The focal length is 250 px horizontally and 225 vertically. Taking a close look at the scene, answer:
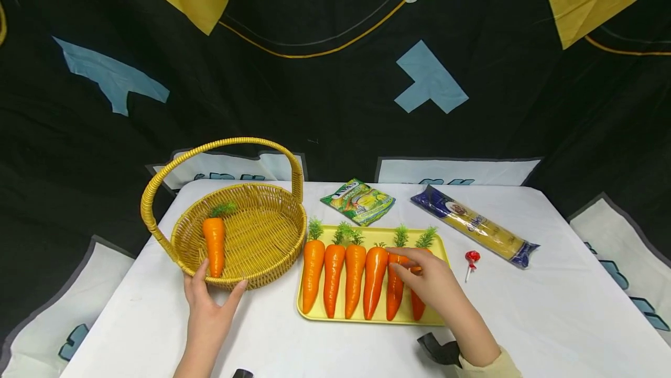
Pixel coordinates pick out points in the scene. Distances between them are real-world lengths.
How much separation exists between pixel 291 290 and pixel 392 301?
191mm

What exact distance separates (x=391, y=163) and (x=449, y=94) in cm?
22.9

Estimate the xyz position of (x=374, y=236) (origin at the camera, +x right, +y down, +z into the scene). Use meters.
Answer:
(0.069, 0.115, 0.546)

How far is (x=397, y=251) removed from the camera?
41.7cm

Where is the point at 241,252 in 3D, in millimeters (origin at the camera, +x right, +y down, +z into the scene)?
(-211, 149, 532)

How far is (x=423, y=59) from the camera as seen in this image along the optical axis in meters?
0.45

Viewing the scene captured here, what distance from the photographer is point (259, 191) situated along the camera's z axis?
600mm

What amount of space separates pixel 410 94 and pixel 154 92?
1.587 ft

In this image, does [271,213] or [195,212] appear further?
[271,213]

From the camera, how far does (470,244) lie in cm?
56.8

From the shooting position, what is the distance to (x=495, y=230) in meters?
0.58

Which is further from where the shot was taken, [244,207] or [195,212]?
[244,207]

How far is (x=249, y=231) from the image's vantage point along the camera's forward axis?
1.875ft

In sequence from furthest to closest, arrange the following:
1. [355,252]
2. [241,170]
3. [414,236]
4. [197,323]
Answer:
[241,170]
[414,236]
[355,252]
[197,323]

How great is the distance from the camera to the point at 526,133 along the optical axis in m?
0.57

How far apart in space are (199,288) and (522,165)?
78.1 cm

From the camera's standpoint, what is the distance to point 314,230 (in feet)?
1.85

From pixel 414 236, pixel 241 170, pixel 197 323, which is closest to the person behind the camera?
pixel 197 323

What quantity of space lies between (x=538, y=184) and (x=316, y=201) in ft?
2.04

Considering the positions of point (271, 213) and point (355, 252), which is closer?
point (355, 252)

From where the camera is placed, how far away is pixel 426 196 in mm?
658

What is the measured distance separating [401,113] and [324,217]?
317 millimetres

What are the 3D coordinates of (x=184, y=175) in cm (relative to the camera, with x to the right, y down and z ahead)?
(-41.8, -3.8, 67.4)
